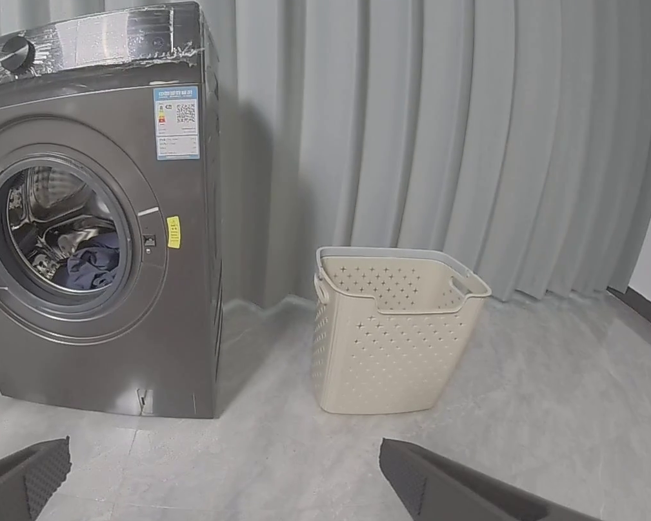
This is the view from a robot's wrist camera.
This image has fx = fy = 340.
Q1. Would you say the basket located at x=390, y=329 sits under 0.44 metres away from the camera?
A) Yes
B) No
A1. B

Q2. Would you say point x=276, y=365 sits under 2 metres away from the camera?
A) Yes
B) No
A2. A

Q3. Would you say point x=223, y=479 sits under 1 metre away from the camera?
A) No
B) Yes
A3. B

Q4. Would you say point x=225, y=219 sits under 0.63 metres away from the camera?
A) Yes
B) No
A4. B

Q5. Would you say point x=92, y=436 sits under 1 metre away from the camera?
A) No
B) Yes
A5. B

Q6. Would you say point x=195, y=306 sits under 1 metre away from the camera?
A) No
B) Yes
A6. B

